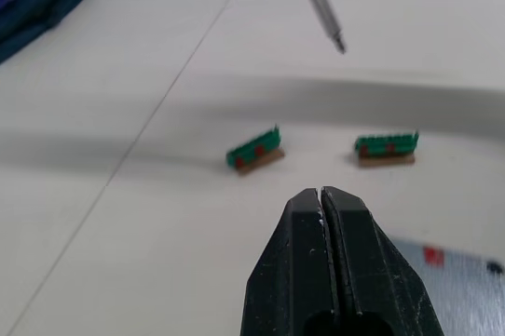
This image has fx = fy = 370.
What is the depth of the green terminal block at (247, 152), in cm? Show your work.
Physical size ~ 4.7 cm
Edge pixels: (227, 164), (280, 135)
Size in the image = sqrt((280 - 227)**2 + (164 - 135)**2) = 60 px
Distance = focal length * physical size / size in the image = 370 * 4.7 / 60 = 29.0 cm
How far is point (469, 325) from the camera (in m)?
0.175
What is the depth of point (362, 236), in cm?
6.9
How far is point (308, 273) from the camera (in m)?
0.063
